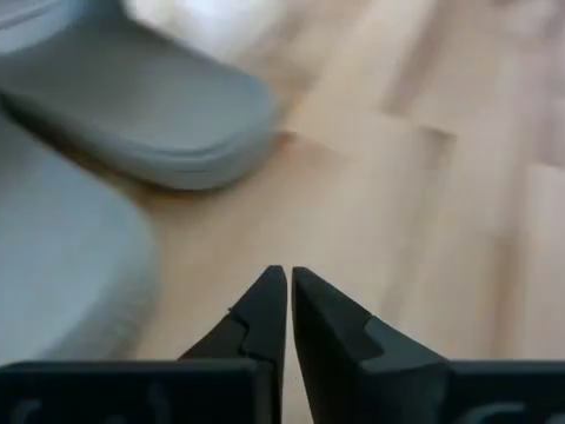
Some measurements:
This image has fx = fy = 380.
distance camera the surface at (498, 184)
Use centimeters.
Looks like 22.0 cm.
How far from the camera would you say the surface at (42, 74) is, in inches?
Approximately 7.5 in.
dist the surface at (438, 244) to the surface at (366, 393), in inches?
It's about 5.9 in.
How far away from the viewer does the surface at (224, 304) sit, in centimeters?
Roughly 16.1 cm from the viewpoint.
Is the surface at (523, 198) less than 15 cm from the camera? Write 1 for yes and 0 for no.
0
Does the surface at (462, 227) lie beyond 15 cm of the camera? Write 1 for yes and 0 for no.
1
